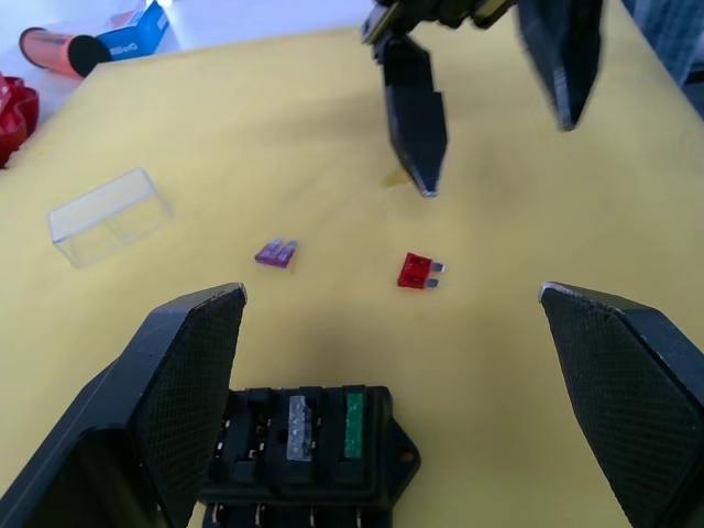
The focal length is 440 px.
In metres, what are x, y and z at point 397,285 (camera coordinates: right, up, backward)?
(0.020, -0.011, -0.205)

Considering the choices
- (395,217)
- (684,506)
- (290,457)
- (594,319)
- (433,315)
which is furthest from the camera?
(395,217)

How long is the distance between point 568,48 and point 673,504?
127 millimetres

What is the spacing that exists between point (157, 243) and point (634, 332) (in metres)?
0.255

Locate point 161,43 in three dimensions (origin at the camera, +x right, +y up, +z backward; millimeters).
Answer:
(-242, 271, -534)

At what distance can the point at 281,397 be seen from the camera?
0.150 meters

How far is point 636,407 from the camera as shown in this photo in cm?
6.9

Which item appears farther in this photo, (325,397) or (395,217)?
(395,217)

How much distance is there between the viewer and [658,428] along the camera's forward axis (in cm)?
6.4

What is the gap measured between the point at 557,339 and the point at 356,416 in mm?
63

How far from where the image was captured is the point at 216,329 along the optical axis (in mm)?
87

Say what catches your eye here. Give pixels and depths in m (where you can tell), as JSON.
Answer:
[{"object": "red fuse", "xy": [418, 272], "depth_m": 0.205}, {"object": "mauve fuse", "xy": [276, 253], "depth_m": 0.233}, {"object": "fuse box", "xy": [310, 454], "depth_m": 0.131}, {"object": "clear cover", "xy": [109, 217]}]

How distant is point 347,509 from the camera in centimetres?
13.7

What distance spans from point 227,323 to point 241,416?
2.55 inches

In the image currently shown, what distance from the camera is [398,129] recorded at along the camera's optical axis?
8.16 inches

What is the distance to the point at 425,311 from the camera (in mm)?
192

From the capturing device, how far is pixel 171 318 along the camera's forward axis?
0.075m

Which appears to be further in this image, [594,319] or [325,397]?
[325,397]
